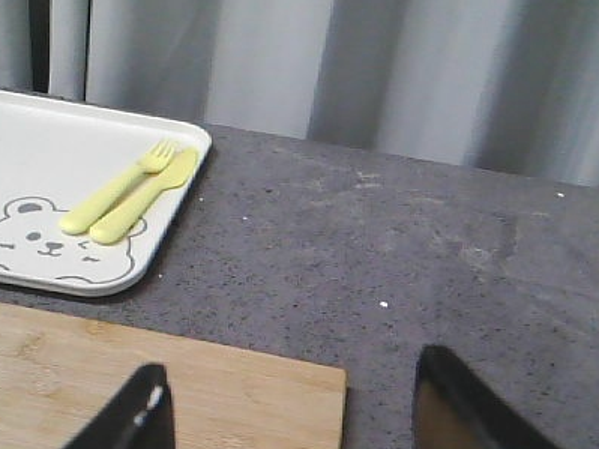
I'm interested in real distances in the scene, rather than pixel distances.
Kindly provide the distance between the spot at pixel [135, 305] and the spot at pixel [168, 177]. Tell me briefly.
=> Approximately 6.3 inches.
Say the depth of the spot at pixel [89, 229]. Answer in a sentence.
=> The camera is 20.6 inches from the spot at pixel [89, 229].
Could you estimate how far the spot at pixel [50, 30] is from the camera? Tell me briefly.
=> 28.3 inches from the camera.
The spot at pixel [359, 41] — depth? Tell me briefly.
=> Depth: 27.5 inches.
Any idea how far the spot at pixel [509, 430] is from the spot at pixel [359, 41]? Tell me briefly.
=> Around 25.3 inches.
